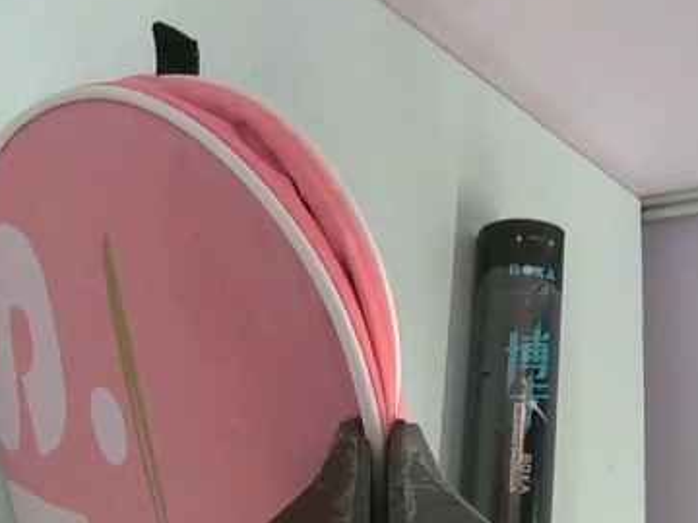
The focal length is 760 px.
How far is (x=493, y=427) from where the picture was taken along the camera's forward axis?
20.74 inches

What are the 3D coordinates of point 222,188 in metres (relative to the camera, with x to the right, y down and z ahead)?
(-0.025, -0.014, 0.157)

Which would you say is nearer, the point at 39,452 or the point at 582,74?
the point at 39,452

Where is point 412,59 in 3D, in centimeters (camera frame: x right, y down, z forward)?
(4.7, -14.6, 56.7)

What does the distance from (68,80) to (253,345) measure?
0.777ft

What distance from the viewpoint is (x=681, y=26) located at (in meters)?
0.576

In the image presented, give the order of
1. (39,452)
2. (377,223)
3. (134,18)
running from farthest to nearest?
(377,223)
(134,18)
(39,452)

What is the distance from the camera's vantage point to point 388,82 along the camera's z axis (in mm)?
542

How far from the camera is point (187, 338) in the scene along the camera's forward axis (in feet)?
0.573

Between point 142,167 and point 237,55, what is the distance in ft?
0.906

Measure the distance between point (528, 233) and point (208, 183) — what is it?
0.436 meters

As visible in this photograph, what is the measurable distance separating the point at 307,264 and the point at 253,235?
0.055 ft

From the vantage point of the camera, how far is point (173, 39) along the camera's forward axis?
393 millimetres

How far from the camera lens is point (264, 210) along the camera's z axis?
0.149m

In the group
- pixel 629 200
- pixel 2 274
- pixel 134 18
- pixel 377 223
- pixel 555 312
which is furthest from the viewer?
pixel 629 200

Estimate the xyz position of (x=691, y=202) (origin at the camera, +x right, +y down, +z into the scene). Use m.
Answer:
(0.427, -0.074, 0.934)

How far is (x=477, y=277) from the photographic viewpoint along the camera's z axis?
0.580 meters

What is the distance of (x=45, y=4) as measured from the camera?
0.345m

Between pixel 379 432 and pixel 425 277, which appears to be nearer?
pixel 379 432

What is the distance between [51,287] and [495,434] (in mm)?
382

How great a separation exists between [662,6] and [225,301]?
50.5 centimetres

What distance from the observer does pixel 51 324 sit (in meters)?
0.217

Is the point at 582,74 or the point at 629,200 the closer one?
the point at 582,74
